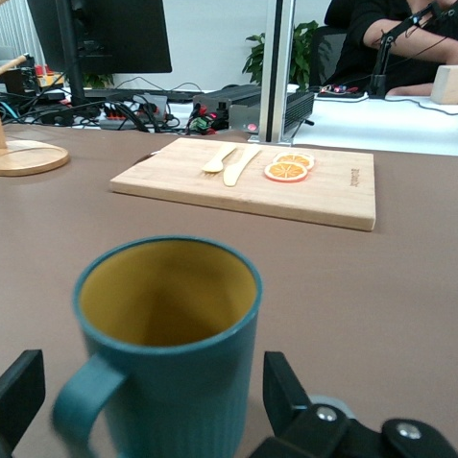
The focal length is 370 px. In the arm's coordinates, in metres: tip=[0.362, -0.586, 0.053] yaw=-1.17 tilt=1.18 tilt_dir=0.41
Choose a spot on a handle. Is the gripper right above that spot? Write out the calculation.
Handle: pixel (84, 395)
Where the gripper would land: (161, 454)
Gap right in the picture ≈ -0.022 m
Gap up in the picture ≈ -0.028 m (measured parallel to the ground, though from here the point appears above the landing spot)
Picture right, in the arm's axes = (cos(yaw), sin(yaw)) = (cos(-1.17), sin(-1.17)) = (0.390, -0.921)
Picture up, in the arm's axes = (-sin(yaw), cos(yaw)) = (0.921, 0.390)
Move = gap right · picture right + gap up · picture up = -0.022 · (0.390, -0.921) + (-0.028) · (0.921, 0.390) = (-0.034, 0.009) m
New position = tip + move = (0.362, -0.586) + (-0.034, 0.009) = (0.328, -0.577) m
Length of the move = √((-0.034)² + 0.009²) = 0.035 m
Lined up (within 0.02 m)? 0.035 ≥ 0.02, so no
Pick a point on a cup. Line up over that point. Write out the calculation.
Cup: pixel (166, 306)
Where the gripper would land: (161, 454)
Gap right in the picture ≈ 0.005 m
Gap up in the picture ≈ 0.053 m
Picture right, in the arm's axes = (cos(yaw), sin(yaw)) = (cos(-1.17), sin(-1.17)) = (0.390, -0.921)
Picture up, in the arm's axes = (-sin(yaw), cos(yaw)) = (0.921, 0.390)
Move = gap right · picture right + gap up · picture up = 0.005 · (0.390, -0.921) + 0.053 · (0.921, 0.390) = (0.051, 0.016) m
New position = tip + move = (0.362, -0.586) + (0.051, 0.016) = (0.413, -0.570) m
Length of the move = √(0.051² + 0.016²) = 0.053 m
Lined up before moving (within 0.02 m)? 0.053 ≥ 0.02, so no
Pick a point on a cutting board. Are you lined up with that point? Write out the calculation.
Cutting board: pixel (334, 196)
Where the gripper would land: (161, 454)
Gap right in the picture ≈ 0.198 m
Gap up in the picture ≈ 0.288 m
Picture right, in the arm's axes = (cos(yaw), sin(yaw)) = (cos(-1.17), sin(-1.17)) = (0.390, -0.921)
Picture up, in the arm's axes = (-sin(yaw), cos(yaw)) = (0.921, 0.390)
Move = gap right · picture right + gap up · picture up = 0.198 · (0.390, -0.921) + 0.288 · (0.921, 0.390) = (0.342, -0.070) m
New position = tip + move = (0.362, -0.586) + (0.342, -0.070) = (0.704, -0.656) m
Length of the move = √(0.342² + (-0.070)²) = 0.349 m
Lined up (within 0.02 m)? 0.349 ≥ 0.02, so no
